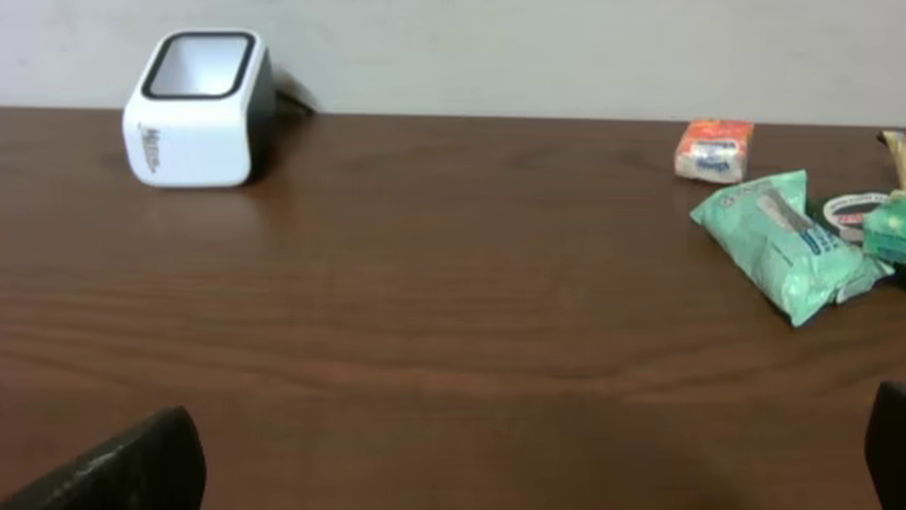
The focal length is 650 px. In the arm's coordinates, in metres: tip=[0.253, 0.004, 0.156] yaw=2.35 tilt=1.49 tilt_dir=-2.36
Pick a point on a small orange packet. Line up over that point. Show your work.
Small orange packet: at (712, 151)
Where the gripper would land: below the picture
Error right in the picture ≈ 0.146 m
Error up in the picture ≈ 0.398 m
Picture right, in the arm's axes = (cos(yaw), sin(yaw)) = (cos(2.35), sin(2.35)) = (-0.703, 0.711)
Picture up, in the arm's axes = (-sin(yaw), cos(yaw)) = (-0.711, -0.703)
Move = error right × picture right + error up × picture up = 0.146 × (-0.703, 0.711) + 0.398 × (-0.711, -0.703) = (-0.386, -0.176) m
New position = tip + move = (0.253, 0.004) + (-0.386, -0.176) = (-0.133, -0.172) m
Distance to move = √((-0.386)² + (-0.176)²) = 0.424 m
Lined up before the move (within 0.02 m)? 0.424 ≥ 0.02, so no
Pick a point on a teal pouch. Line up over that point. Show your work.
Teal pouch: at (790, 245)
Where the gripper would land: below the picture
Error right in the picture ≈ 0.156 m
Error up in the picture ≈ 0.256 m
Picture right, in the arm's axes = (cos(yaw), sin(yaw)) = (cos(2.35), sin(2.35)) = (-0.703, 0.711)
Picture up, in the arm's axes = (-sin(yaw), cos(yaw)) = (-0.711, -0.703)
Move = error right × picture right + error up × picture up = 0.156 × (-0.703, 0.711) + 0.256 × (-0.711, -0.703) = (-0.292, -0.069) m
New position = tip + move = (0.253, 0.004) + (-0.292, -0.069) = (-0.039, -0.065) m
Distance to move = √((-0.292)² + (-0.069)²) = 0.300 m
Lined up before the move (within 0.02 m)? 0.300 ≥ 0.02, so no
